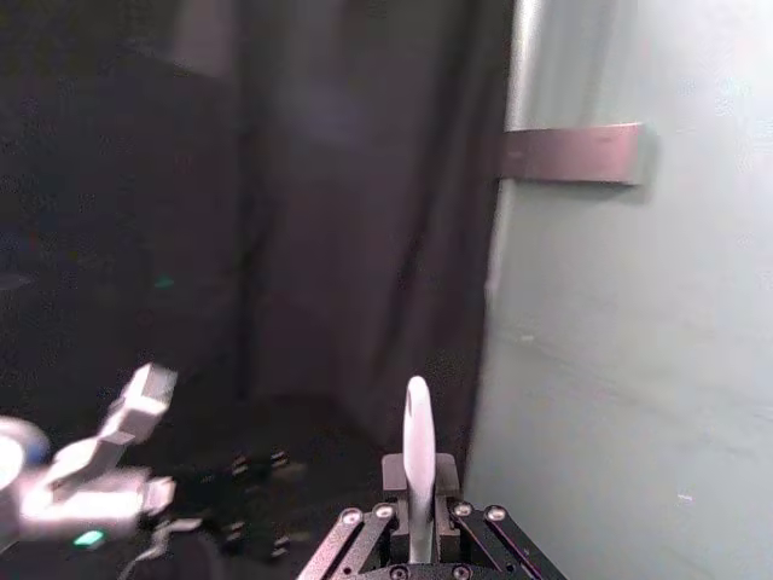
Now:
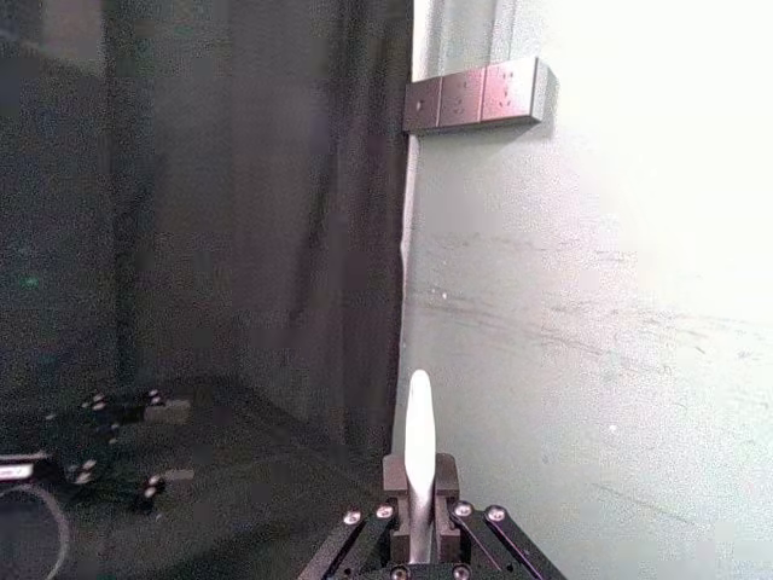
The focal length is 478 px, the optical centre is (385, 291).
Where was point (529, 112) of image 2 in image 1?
[626, 179]
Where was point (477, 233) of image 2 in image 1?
[564, 284]
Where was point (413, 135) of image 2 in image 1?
[506, 183]
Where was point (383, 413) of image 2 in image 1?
[461, 438]
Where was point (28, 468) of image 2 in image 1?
[195, 523]
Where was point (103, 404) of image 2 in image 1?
[242, 463]
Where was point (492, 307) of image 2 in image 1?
[573, 357]
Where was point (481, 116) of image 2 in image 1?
[577, 174]
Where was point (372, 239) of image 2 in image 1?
[461, 278]
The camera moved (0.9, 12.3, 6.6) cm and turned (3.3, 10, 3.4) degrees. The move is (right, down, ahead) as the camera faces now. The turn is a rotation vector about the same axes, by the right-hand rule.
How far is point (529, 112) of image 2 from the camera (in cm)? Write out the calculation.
Match in image 1: (626, 179)
Lens distortion: small
Without the rotation = (626, 179) rotated by (-3.3, -10, -3.4) degrees = (521, 204)
Shift in y = 204 - 112 = 92 px
Pixels from centre = 204 - 291 = -87 px
Depth = (focal length · move down - pixels from centre · move ahead) / shift = (478 · 12.3 - (-87) · 6.6) / 92 = (5879.4 - (-574.2)) / 92 = 6453.6 / 92 = 70.1 cm
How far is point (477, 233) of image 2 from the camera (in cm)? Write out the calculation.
Match in image 1: (564, 284)
Lens distortion: small
Without the rotation = (564, 284) rotated by (-3.3, -10, -3.4) degrees = (474, 304)
Shift in y = 304 - 233 = 71 px
Pixels from centre = 304 - 291 = 13 px
Depth = (focal length · move down - pixels from centre · move ahead) / shift = (478 · 12.3 - 13 · 6.6) / 71 = (5879.4 - 85.8) / 71 = 5793.6 / 71 = 81.6 cm
